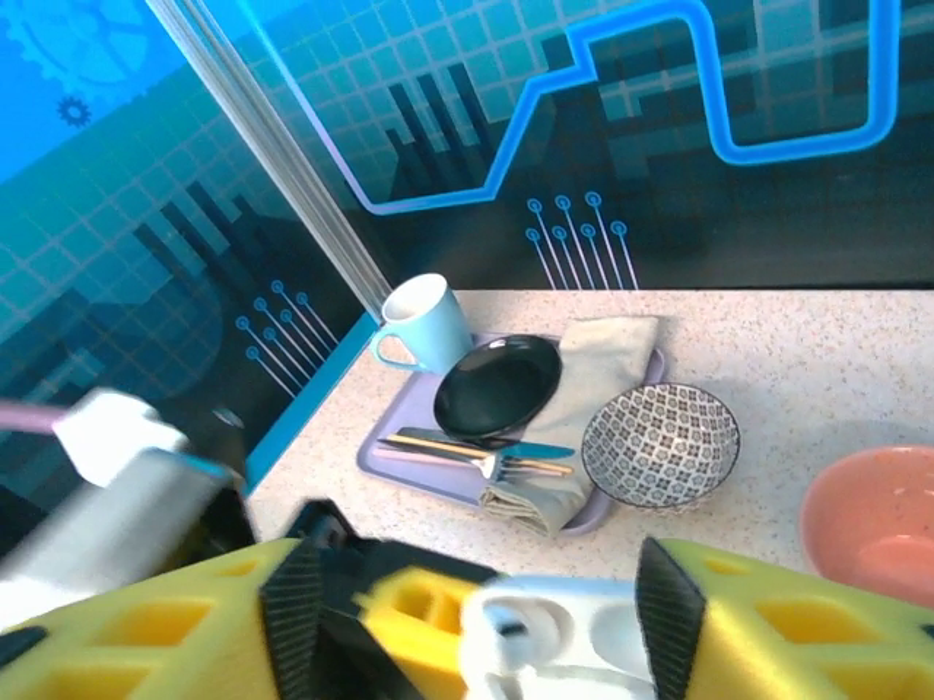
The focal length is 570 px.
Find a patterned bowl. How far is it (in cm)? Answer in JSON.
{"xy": [660, 445], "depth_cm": 48.5}
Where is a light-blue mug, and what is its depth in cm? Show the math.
Position in the image: (423, 314)
Endpoints: (395, 290), (440, 374)
Size in pixels = sqrt((440 - 395)^2 + (374 - 290)^2) = 95 px
Real size: about 11.3 cm
Distance = focal length * real size / size in pixels = 570 * 11.3 / 95 = 67.8 cm
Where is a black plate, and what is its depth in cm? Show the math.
Position in the image: (504, 382)
Endpoints: (449, 436), (545, 340)
Size in pixels = sqrt((545 - 449)^2 + (436 - 340)^2) = 136 px
Real size: about 15.0 cm
Distance = focal length * real size / size in pixels = 570 * 15.0 / 136 = 62.9 cm
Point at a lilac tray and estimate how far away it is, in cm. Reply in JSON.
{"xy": [458, 484], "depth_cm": 56.5}
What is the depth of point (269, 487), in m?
0.701
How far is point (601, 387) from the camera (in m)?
0.549
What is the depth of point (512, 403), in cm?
59.6
